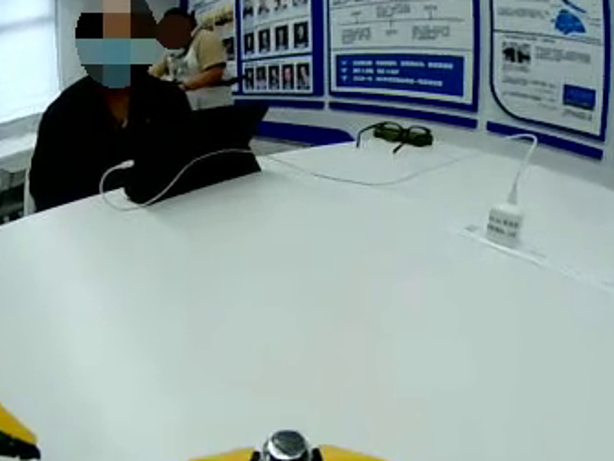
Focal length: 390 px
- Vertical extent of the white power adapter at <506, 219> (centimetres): 5
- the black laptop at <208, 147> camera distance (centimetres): 57
